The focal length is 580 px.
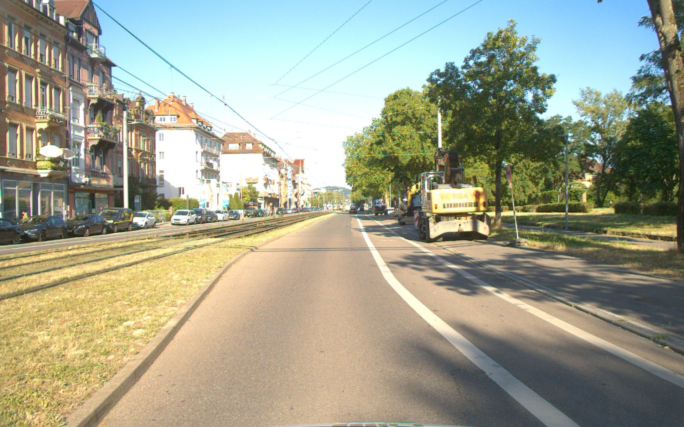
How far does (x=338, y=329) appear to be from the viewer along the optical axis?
7435mm

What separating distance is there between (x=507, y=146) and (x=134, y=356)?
90.2 feet

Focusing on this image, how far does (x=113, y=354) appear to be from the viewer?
18.2 ft

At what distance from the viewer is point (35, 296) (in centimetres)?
948

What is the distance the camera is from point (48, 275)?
12.3 m

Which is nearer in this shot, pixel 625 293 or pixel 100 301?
pixel 100 301

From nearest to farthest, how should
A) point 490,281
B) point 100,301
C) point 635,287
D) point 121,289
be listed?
1. point 100,301
2. point 121,289
3. point 635,287
4. point 490,281

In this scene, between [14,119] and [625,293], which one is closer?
[625,293]

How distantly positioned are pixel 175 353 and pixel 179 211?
242ft

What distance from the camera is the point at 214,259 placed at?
53.7 feet

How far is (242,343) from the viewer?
670 centimetres

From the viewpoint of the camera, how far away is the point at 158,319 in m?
7.32

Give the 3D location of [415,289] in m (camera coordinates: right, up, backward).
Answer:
(1.35, -1.50, -11.42)

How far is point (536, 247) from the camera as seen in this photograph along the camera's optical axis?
2055 cm

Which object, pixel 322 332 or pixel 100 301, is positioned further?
pixel 100 301

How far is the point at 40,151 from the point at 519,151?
34.3 meters

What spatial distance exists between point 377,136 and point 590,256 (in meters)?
56.5

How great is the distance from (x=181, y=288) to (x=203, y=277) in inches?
72.4

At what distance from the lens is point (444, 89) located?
32515mm

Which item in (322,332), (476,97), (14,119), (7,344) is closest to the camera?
(7,344)

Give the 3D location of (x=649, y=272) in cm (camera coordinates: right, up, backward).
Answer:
(664, -131, -1264)

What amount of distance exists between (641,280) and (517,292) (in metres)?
2.64

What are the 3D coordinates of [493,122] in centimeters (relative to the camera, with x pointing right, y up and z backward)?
(737, 423, -2909)
